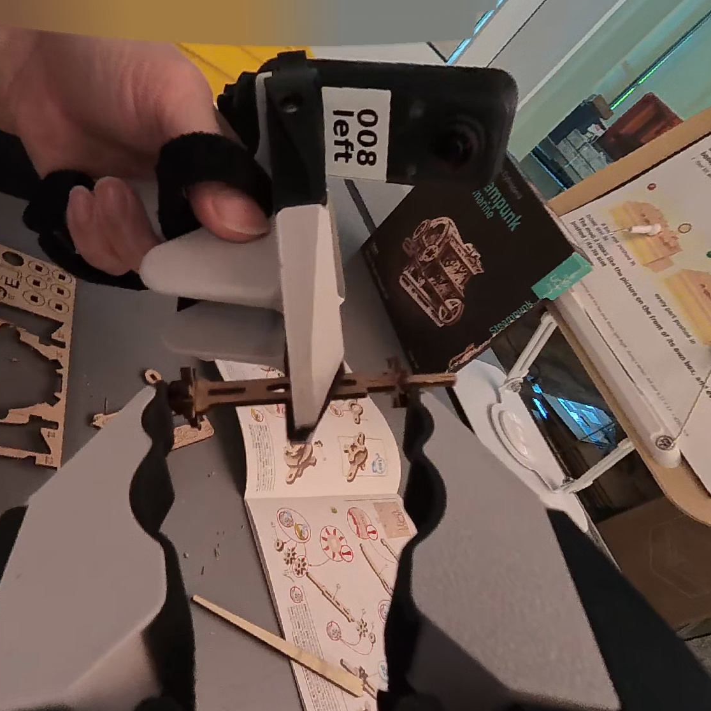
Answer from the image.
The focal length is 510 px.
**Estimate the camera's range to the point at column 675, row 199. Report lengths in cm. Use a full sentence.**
The depth of the point at column 675, row 199 is 51.1 cm.

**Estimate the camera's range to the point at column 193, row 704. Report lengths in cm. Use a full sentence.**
The depth of the point at column 193, row 704 is 17.9 cm.

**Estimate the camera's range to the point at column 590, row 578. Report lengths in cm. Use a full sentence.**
The depth of the point at column 590, row 578 is 7.7 cm.

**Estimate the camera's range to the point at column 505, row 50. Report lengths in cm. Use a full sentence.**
The depth of the point at column 505, row 50 is 345.7 cm.

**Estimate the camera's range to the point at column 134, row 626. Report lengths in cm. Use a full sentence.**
The depth of the point at column 134, row 626 is 6.1 cm.

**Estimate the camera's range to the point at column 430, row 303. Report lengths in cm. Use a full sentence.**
The depth of the point at column 430, row 303 is 52.6 cm.

